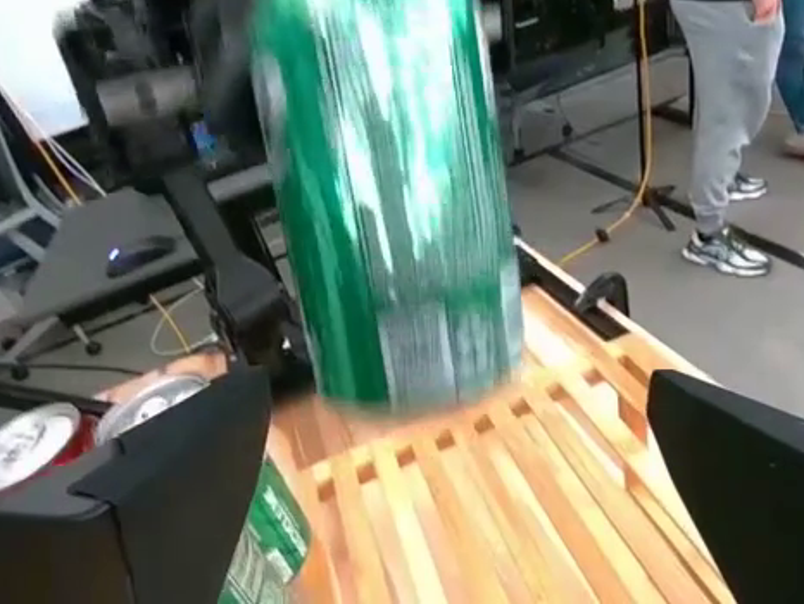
Does the direction the gripper faces take it within 2 centimeters of the can at column 395, row 207?
no
Going 7 centimeters along the direction the fingers point: short of the can at column 395, row 207 still?
no
